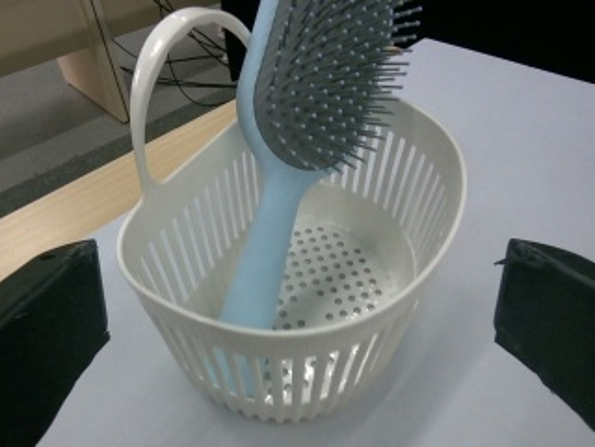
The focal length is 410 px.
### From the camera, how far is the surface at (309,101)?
7.1 in

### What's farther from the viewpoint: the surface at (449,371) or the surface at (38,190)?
The surface at (38,190)

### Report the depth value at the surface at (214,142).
7.6 in

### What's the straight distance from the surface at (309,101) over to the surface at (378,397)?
6.0 in

